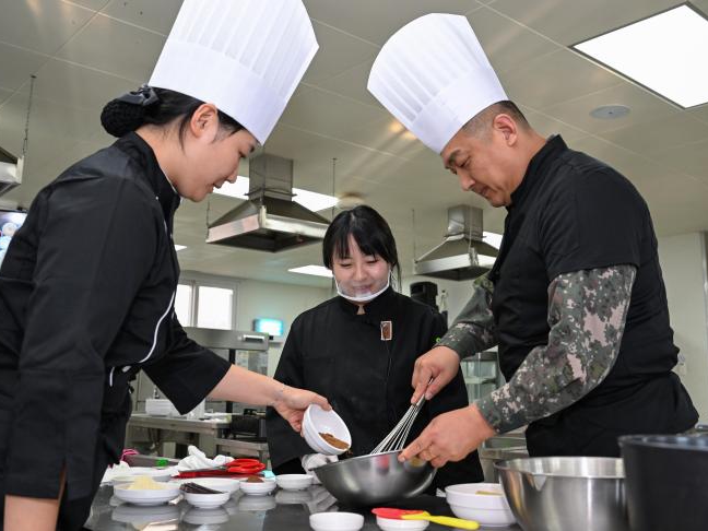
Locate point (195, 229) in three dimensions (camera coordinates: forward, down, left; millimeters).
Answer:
(7657, -413, 1847)

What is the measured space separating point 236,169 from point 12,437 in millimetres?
635

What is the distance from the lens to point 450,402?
1.99 meters

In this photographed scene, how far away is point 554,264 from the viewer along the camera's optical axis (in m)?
1.20

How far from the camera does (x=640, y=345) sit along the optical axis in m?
1.28

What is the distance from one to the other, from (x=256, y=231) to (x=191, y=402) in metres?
3.50

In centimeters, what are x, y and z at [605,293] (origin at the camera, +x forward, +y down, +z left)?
(113, 5, -43)

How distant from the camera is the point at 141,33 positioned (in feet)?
11.3

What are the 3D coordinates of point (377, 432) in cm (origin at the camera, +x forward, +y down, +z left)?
(202, 51, -7)

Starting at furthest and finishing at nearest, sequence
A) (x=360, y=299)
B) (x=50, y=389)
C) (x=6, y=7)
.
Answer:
1. (x=6, y=7)
2. (x=360, y=299)
3. (x=50, y=389)

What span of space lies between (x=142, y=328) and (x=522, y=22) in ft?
9.35

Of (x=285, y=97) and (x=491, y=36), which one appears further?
(x=491, y=36)

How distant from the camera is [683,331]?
773 cm

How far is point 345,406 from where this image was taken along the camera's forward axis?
81.6 inches

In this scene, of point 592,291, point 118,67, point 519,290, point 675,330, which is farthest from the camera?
point 675,330

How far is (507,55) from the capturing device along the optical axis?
11.8 ft

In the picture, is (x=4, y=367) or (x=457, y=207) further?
(x=457, y=207)

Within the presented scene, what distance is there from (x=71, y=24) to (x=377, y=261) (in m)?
2.27

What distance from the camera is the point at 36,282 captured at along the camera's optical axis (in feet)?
2.92

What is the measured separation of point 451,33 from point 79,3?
224 cm

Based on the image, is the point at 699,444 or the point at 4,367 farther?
the point at 4,367

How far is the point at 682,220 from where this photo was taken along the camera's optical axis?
23.5ft

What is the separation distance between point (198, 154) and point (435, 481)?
4.18 feet
